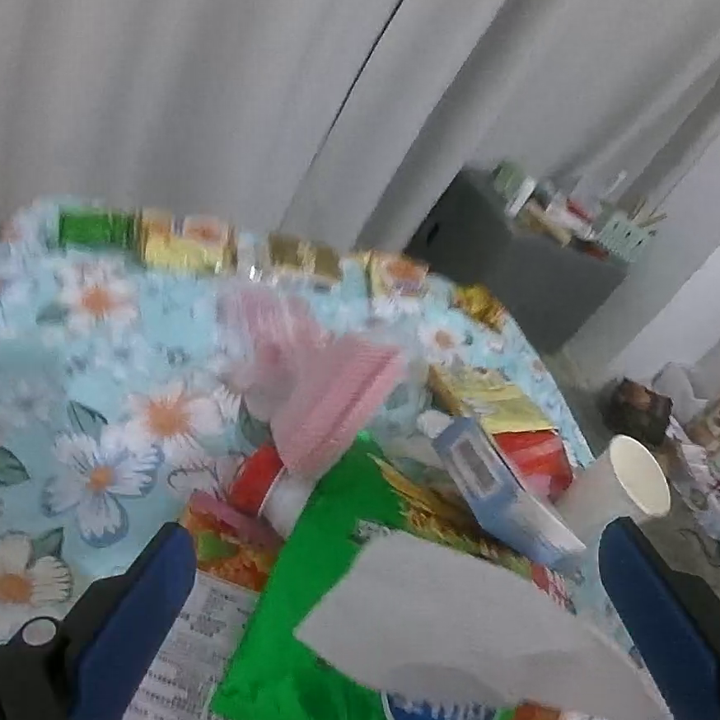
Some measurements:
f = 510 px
The breadth of the blue-white box is about 3.2 centimeters.
The blue floral cloth is at a depth of 22.5 centimeters.
In this photo, of the pink comb and the green wrapper, the more distant one is the pink comb.
From the camera's viewpoint, the closer of the white paper cup and the white paper sheet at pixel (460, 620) is the white paper sheet.
